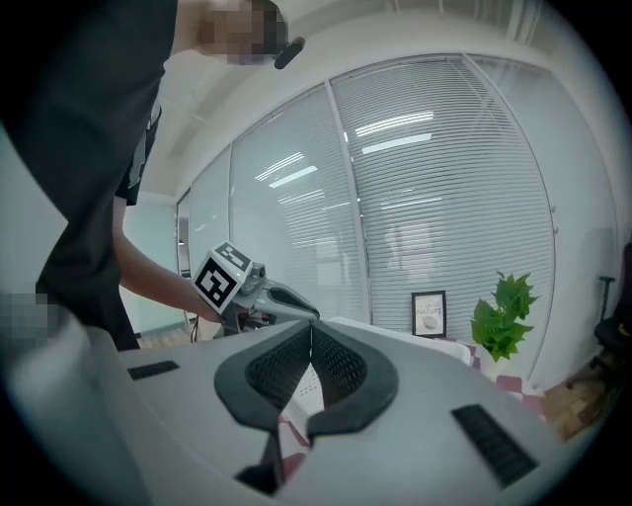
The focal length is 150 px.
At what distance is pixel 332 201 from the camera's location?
0.794 meters

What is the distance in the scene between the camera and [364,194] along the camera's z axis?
0.709 metres

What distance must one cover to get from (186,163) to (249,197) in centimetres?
238.0

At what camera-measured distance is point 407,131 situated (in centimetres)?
58.1

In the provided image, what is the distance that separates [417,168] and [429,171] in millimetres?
58

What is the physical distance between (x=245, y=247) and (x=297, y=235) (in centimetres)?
51.4

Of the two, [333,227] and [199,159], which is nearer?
[333,227]

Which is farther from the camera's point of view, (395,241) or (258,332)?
(395,241)

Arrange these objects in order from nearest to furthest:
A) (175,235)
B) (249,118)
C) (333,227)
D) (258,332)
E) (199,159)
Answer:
1. (258,332)
2. (333,227)
3. (249,118)
4. (199,159)
5. (175,235)

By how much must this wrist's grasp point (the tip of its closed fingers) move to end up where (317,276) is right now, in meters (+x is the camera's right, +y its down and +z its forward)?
(0.028, 0.104, 0.735)

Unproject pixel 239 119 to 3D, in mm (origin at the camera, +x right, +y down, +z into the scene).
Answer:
(-831, -1451, 1248)

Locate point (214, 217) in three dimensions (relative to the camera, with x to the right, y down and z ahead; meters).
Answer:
(-1.037, -0.323, 1.379)

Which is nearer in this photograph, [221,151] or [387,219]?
[387,219]

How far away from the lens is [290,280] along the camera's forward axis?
36.67 inches

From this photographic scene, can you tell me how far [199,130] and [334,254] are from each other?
126.27 inches

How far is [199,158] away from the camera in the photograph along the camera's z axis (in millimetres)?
1690

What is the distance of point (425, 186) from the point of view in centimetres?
56.8

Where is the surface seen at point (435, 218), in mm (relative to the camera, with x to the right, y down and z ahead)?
(547, -134, 552)

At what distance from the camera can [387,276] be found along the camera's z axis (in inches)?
25.99

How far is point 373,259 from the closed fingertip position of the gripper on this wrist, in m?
0.657

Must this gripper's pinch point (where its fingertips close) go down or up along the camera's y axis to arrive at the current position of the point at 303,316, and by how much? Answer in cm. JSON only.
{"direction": "down", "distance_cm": 5.0}

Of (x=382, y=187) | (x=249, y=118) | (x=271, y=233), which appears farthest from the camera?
(x=249, y=118)

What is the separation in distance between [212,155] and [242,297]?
2121mm

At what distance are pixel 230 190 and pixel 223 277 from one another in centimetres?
139.3

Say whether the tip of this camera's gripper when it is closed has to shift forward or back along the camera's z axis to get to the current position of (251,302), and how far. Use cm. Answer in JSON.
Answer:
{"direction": "forward", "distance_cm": 9.6}

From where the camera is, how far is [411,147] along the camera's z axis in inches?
22.91

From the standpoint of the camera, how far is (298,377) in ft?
0.271
